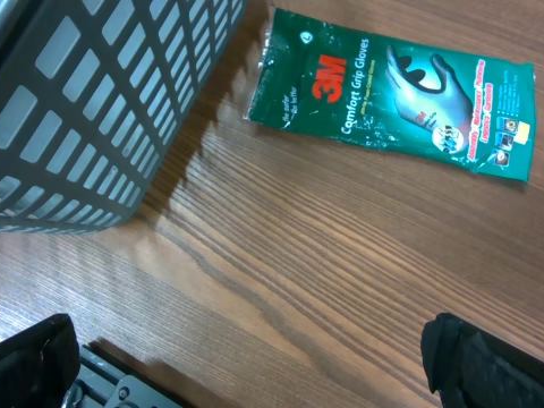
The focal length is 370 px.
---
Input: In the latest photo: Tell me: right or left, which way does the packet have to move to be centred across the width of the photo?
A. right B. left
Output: B. left
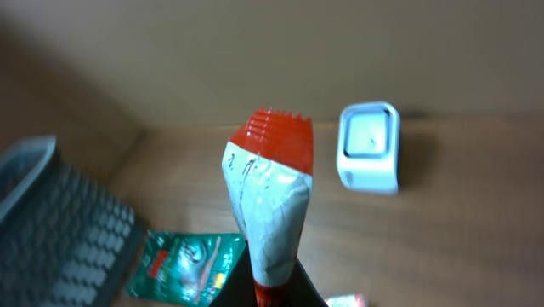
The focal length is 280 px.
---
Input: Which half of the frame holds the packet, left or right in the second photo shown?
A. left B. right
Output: A. left
